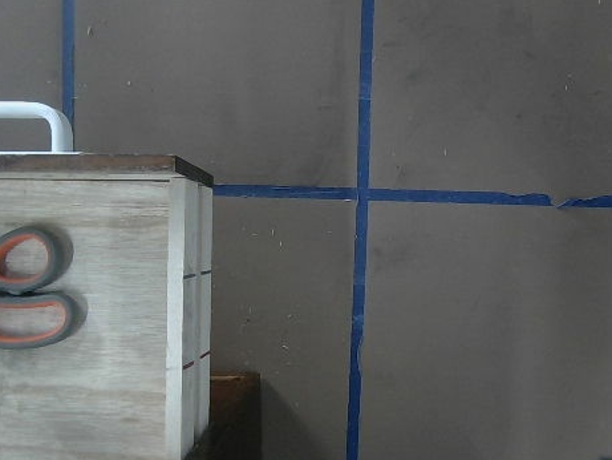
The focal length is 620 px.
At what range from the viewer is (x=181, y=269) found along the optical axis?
0.357m

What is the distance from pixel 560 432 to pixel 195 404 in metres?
0.314

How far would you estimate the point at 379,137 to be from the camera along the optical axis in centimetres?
50.3

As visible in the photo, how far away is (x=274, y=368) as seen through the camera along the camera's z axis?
1.721 ft

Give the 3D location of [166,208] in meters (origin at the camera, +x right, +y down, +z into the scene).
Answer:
(-0.088, -0.014, 0.400)

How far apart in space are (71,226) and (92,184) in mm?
35

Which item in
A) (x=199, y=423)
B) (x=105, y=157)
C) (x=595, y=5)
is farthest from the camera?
(x=595, y=5)

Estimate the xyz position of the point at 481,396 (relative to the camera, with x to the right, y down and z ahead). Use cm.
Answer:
(14.8, 14.1, 50.7)

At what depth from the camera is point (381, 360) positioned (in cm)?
51.4

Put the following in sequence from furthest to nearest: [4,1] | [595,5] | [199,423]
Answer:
[4,1], [595,5], [199,423]

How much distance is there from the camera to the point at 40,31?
0.528m

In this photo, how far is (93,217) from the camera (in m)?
0.406

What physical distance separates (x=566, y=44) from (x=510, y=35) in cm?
4.5

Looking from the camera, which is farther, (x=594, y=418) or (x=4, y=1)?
(x=4, y=1)

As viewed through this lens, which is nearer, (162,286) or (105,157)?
(105,157)

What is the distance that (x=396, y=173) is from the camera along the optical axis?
0.503 meters

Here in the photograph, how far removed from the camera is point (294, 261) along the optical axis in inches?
20.35

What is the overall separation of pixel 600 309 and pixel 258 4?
374 mm

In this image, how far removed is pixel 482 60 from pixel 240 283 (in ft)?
0.882

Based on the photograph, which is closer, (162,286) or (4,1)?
(162,286)

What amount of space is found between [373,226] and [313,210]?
0.051 meters

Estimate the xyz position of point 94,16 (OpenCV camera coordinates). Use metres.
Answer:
(-0.171, -0.173, 0.522)

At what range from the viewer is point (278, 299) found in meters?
0.521
